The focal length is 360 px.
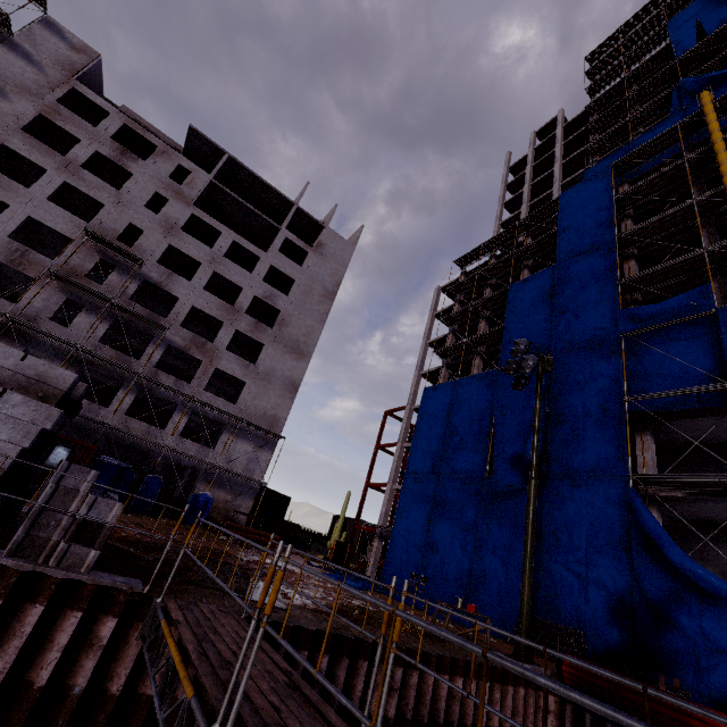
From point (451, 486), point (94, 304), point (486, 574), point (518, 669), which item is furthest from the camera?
point (94, 304)

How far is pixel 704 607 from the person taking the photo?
12.8 meters

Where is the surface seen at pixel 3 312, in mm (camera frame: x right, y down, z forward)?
(-22362, -3144, 22609)

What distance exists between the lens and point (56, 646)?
17.1ft

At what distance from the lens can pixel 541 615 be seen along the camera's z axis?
55.4ft

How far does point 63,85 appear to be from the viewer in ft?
96.4

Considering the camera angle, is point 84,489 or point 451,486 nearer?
point 84,489

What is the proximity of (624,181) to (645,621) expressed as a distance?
96.2ft

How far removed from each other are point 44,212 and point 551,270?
37576 mm

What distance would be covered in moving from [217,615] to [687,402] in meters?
20.6

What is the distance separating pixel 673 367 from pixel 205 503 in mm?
29420

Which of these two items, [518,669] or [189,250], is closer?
[518,669]

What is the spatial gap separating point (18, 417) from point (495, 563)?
21.4 meters

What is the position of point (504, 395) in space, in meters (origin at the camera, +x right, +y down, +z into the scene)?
(9.58, 2.19, 24.62)

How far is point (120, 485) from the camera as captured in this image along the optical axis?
22219 millimetres

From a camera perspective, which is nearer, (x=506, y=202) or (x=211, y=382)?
(x=211, y=382)

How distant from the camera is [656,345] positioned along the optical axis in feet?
62.3

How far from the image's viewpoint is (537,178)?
150ft

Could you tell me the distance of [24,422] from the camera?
612 centimetres

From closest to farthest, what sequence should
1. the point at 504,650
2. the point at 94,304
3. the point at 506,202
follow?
the point at 504,650, the point at 94,304, the point at 506,202

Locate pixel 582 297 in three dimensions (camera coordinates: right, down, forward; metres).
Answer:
(14.26, -4.33, 23.70)

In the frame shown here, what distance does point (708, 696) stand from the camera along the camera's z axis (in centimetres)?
1186

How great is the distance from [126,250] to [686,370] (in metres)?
35.9
